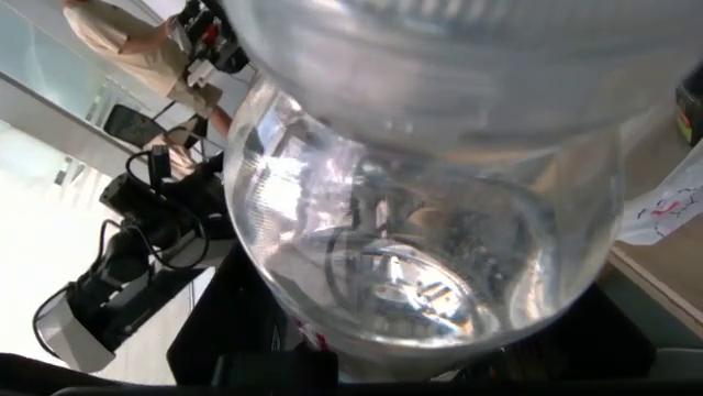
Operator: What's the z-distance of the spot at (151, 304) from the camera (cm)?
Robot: Around 55 centimetres.
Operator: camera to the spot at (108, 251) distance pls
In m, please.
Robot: 0.51 metres or so.
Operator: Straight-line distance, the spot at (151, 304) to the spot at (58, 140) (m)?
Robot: Roughly 2.07 metres.
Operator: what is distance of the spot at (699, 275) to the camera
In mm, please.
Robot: It's 409 millimetres away.
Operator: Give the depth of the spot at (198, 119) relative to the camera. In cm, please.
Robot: 251 centimetres or so.
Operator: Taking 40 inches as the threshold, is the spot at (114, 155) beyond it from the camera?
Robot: Yes
